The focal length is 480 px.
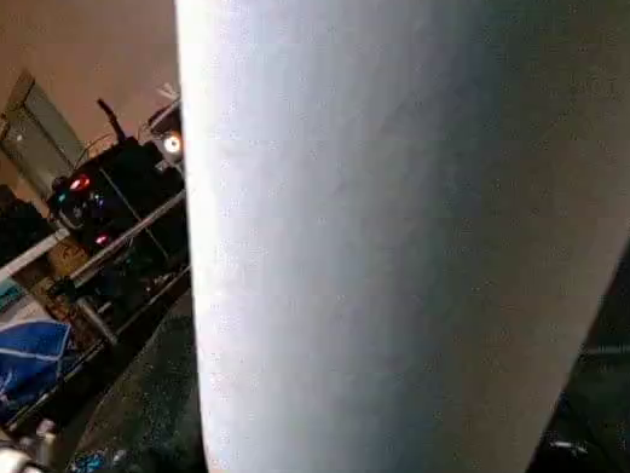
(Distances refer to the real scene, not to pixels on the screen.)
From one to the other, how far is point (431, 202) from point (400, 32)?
0.047ft

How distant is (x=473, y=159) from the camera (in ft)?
0.137

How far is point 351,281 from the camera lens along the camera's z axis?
0.155 ft

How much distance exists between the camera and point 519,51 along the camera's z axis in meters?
0.039

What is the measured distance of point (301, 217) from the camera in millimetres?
46

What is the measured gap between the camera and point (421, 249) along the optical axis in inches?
1.78

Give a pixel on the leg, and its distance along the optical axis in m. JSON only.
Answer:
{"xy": [385, 244], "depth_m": 0.045}

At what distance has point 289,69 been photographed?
0.138 ft

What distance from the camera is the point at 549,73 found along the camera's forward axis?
40 mm

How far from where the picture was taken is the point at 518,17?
38 mm

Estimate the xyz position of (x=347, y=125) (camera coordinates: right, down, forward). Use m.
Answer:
(0.003, -0.010, 0.042)

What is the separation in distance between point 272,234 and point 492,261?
0.021m

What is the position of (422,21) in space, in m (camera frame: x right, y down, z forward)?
(0.008, -0.017, 0.038)
